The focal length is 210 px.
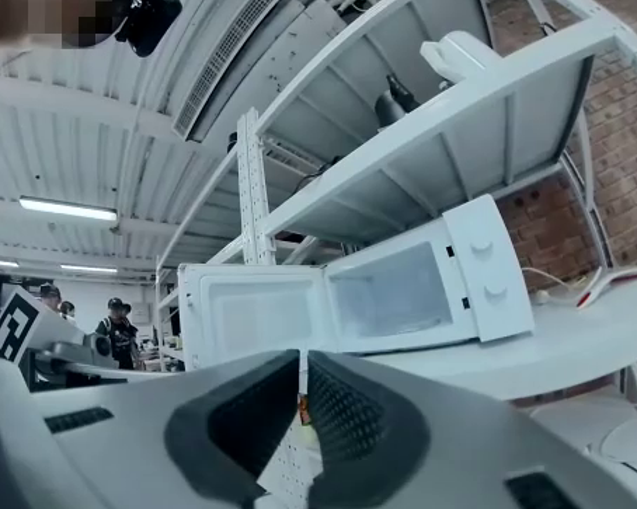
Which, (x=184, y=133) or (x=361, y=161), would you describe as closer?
(x=361, y=161)

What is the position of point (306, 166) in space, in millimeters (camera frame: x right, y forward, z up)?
(-55, 1003, 439)

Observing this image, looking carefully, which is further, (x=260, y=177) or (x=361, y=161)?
(x=260, y=177)

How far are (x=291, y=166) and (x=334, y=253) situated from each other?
0.49 metres

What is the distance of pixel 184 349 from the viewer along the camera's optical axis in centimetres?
31.2

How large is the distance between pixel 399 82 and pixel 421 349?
0.60 m

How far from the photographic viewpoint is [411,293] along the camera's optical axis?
685 mm

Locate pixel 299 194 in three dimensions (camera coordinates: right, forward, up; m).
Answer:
(-0.047, 0.522, 0.153)

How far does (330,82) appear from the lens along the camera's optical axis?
0.58 meters

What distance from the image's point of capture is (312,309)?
53.0 centimetres

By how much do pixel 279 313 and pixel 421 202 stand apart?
54.5cm

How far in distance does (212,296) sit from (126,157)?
81.03 inches

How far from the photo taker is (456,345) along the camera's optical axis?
1.318 feet

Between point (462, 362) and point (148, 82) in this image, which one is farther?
point (148, 82)

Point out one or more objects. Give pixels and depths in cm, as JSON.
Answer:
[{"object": "microwave", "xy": [410, 293], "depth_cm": 68.8}]

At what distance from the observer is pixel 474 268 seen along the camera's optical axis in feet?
1.13

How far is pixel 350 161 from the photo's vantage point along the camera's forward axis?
427 millimetres

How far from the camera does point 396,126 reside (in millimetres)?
358
